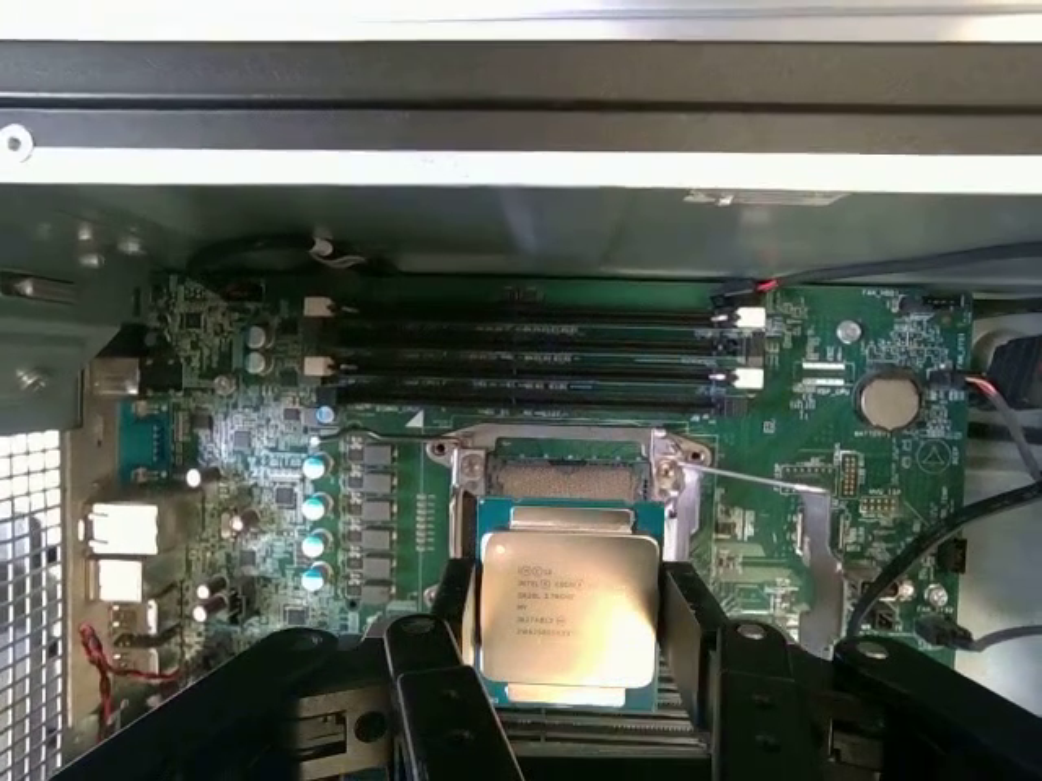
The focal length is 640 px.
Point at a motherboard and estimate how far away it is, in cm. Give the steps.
Pixel: (328, 427)
Opposite edges: (119, 476), (962, 453)
Apparent span = sqrt((962 - 119)^2 + (476 - 453)^2) = 843 px
Actual span: about 31.0 cm
Depth = focal length * actual span / apparent span = 640 * 31.0 / 843 = 23.5 cm
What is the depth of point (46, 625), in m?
0.20
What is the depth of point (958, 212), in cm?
13.5
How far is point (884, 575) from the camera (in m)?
0.21
